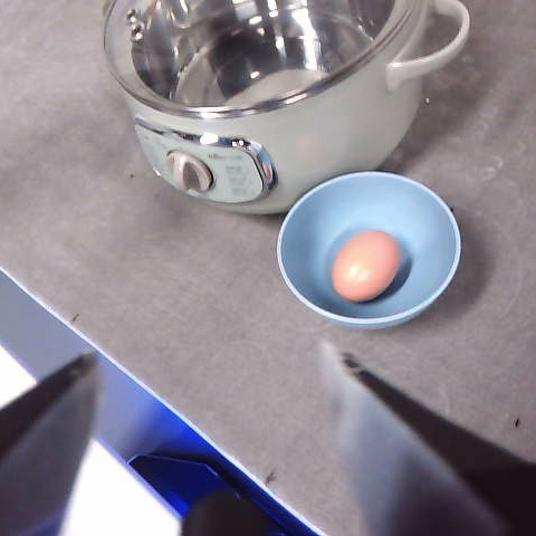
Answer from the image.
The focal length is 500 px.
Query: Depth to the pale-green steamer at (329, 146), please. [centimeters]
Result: It's 36.1 centimeters away.
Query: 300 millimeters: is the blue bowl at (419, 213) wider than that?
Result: No
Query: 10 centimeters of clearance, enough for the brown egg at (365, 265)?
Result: Yes
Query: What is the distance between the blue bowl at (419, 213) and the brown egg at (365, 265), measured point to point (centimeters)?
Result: 5.6 centimeters or so.
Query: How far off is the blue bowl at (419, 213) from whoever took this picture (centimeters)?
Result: Roughly 36.7 centimeters.
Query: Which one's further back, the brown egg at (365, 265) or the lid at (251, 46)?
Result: The lid, it's more distant.
